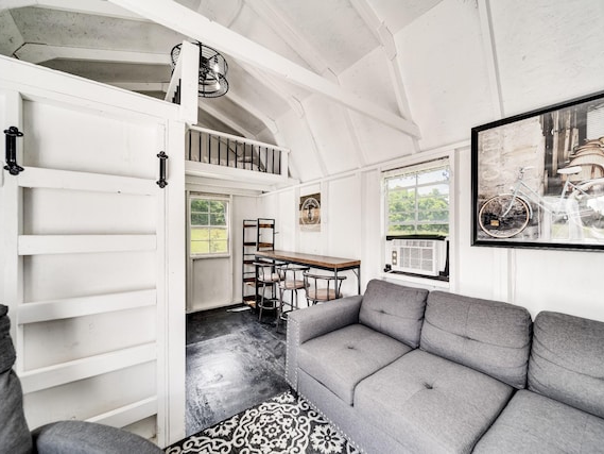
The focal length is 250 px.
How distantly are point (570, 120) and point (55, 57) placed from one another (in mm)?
5035

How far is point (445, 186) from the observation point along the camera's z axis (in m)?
2.40

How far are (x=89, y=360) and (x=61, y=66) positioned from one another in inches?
159

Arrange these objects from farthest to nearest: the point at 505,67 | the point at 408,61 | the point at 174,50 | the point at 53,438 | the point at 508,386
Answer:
1. the point at 174,50
2. the point at 408,61
3. the point at 505,67
4. the point at 508,386
5. the point at 53,438

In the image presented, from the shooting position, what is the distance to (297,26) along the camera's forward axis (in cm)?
242

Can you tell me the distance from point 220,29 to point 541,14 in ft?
6.66

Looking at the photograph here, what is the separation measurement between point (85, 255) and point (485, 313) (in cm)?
260

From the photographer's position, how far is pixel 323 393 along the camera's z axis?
1782 millimetres

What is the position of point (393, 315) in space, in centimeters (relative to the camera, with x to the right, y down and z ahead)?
(80, 77, 214)

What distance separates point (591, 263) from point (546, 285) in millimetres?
297

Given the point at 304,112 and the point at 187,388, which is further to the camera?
the point at 304,112

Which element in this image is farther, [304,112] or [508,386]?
[304,112]

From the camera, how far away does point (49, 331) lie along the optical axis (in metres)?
1.40

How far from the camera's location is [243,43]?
1.46 meters

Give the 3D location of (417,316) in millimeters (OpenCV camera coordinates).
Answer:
(962, 738, 2024)

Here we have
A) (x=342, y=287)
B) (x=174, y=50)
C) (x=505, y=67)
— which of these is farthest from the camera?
(x=342, y=287)

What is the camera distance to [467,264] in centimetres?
221

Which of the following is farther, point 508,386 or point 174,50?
point 174,50

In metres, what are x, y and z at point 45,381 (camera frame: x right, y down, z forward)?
(-1.33, 0.80, 1.34)

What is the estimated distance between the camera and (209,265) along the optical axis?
4.71 m

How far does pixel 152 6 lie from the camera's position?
1218 mm

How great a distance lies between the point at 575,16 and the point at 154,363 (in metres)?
3.42

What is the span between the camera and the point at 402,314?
6.85 ft
